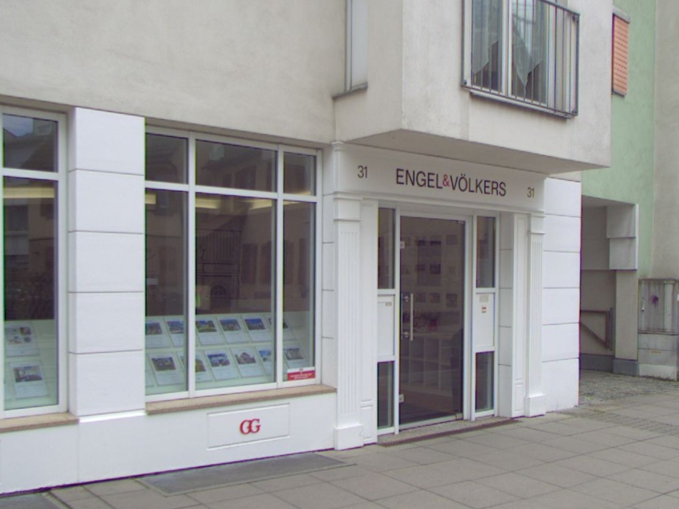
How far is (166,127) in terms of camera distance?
5.52 m

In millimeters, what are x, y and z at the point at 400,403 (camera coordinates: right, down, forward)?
(724, 1701, 8397)

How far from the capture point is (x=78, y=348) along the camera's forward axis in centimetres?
490

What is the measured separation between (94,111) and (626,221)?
30.1 ft

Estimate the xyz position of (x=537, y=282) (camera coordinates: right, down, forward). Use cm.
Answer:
(222, 31, 802)

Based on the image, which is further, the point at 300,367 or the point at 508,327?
the point at 508,327

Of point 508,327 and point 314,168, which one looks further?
point 508,327

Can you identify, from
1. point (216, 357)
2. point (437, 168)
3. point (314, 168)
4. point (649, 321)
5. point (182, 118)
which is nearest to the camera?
point (182, 118)

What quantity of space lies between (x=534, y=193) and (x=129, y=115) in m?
4.66

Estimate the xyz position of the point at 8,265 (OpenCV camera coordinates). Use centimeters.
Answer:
(-224, 8, 478)

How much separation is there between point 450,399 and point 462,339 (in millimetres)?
1165

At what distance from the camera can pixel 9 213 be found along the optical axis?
4.77 metres

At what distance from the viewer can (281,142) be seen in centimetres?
618

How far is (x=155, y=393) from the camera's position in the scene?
17.6 feet

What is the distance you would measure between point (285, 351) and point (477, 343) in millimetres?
2339

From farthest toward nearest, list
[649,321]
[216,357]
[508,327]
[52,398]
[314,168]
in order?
[649,321] → [508,327] → [314,168] → [216,357] → [52,398]

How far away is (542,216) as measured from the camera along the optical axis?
8082 millimetres

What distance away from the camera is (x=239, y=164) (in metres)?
8.28

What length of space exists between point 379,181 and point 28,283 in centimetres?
316

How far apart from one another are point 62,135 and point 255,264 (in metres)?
7.97

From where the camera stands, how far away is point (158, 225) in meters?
9.10

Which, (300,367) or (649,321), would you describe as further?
(649,321)

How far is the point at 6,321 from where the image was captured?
5.26 meters
